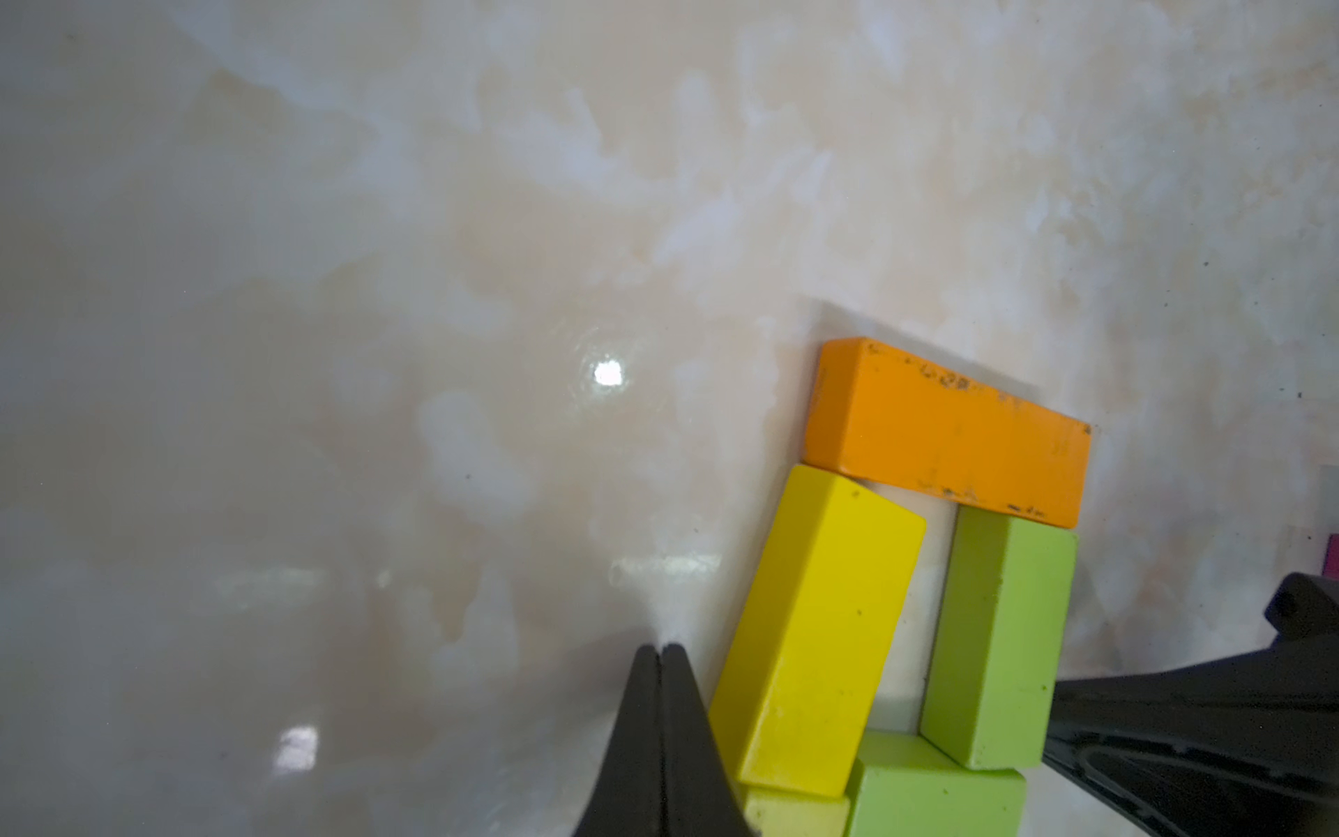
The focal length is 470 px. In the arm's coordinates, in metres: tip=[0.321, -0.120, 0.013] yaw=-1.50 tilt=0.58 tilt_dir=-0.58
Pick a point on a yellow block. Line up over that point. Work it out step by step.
Yellow block: pixel (811, 643)
Spot straight below the gripper: (655, 661)
Gap right in the image ≈ 0.028 m
Gap up in the image ≈ 0.005 m
Image right, in the arm's axes = (cos(yaw), sin(yaw)) = (cos(-1.50), sin(-1.50)) = (0.071, -0.997)
Image up, in the arm's axes = (-sin(yaw), cos(yaw)) = (0.997, 0.071)
Move = gap right × image right + gap up × image up = 0.028 × (0.071, -0.997) + 0.005 × (0.997, 0.071) = (0.007, -0.028) m
New position = tip + move = (0.321, -0.120) + (0.007, -0.028) = (0.328, -0.148) m
Distance to move = √(0.007² + (-0.028)²) = 0.029 m
Already lined up (within 0.02 m)? 0.029 ≥ 0.02, so no
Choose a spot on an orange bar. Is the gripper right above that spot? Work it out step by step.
Orange bar: pixel (909, 425)
Spot straight below the gripper: (655, 661)
Gap right in the image ≈ 0.055 m
Gap up in the image ≈ 0.046 m
Image right, in the arm's axes = (cos(yaw), sin(yaw)) = (cos(-1.50), sin(-1.50)) = (0.071, -0.997)
Image up, in the arm's axes = (-sin(yaw), cos(yaw)) = (0.997, 0.071)
Move = gap right × image right + gap up × image up = 0.055 × (0.071, -0.997) + 0.046 × (0.997, 0.071) = (0.050, -0.052) m
New position = tip + move = (0.321, -0.120) + (0.050, -0.052) = (0.371, -0.172) m
Distance to move = √(0.050² + (-0.052)²) = 0.072 m
Lined up (within 0.02 m)? 0.072 ≥ 0.02, so no
